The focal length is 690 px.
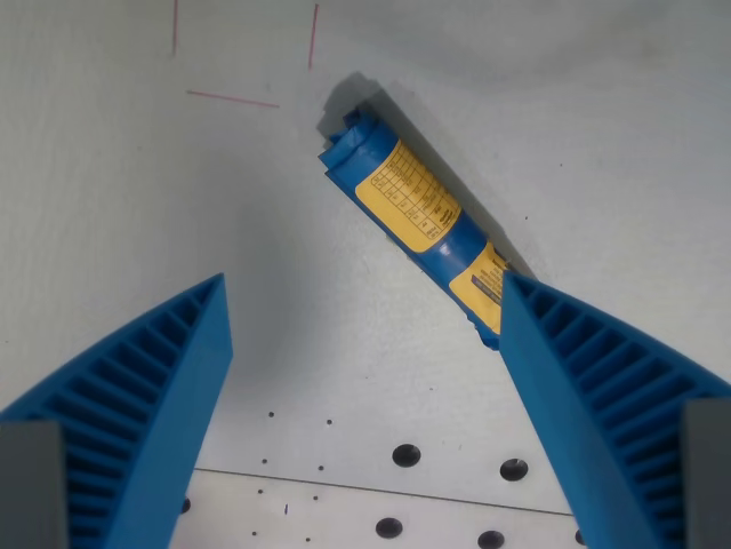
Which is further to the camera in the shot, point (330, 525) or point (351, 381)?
point (330, 525)

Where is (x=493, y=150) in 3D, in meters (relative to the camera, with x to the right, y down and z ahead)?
(0.063, -0.067, 0.352)

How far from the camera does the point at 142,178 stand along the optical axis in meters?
0.353

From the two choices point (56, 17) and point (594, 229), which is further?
point (594, 229)

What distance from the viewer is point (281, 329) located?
0.390 meters

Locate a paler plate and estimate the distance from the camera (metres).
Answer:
(342,514), 0.447 metres

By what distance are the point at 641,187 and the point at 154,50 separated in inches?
9.92

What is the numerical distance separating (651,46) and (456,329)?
174 mm

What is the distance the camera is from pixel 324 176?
35.4cm

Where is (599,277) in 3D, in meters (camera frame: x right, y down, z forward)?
(0.127, -0.003, 0.383)

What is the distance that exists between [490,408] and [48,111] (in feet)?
0.946

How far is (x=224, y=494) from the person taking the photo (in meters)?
0.438

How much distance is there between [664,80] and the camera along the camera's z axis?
0.339 m

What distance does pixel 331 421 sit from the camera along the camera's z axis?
0.417 m

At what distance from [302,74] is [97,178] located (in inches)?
4.60

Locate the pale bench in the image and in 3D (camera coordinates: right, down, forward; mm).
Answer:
(149, 195), at (-113, -45, 356)

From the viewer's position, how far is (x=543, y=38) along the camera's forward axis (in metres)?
0.330

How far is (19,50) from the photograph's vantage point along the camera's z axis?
32.7 cm

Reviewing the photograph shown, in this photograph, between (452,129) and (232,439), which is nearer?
(452,129)
